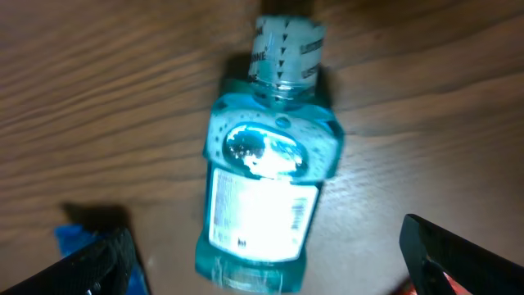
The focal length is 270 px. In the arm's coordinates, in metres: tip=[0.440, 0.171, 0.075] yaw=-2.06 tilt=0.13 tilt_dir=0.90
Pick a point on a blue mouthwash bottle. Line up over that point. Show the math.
Blue mouthwash bottle: pixel (273, 147)
Spot straight below the gripper: (270, 183)
Error right in the image ≈ 0.002 m
Error up in the image ≈ 0.020 m
Image right, in the arm's axes = (cos(yaw), sin(yaw)) = (cos(-2.06), sin(-2.06)) = (-0.470, -0.883)
Image up, in the arm's axes = (-sin(yaw), cos(yaw)) = (0.883, -0.470)
Move = error right × image right + error up × image up = 0.002 × (-0.470, -0.883) + 0.020 × (0.883, -0.470) = (0.017, -0.011) m
New position = tip + move = (0.440, 0.171) + (0.017, -0.011) = (0.457, 0.160) m
Length of the move = √(0.017² + (-0.011)²) = 0.02025 m
Lined up before moving (within 0.02 m)? 0.02025 ≥ 0.02, so no
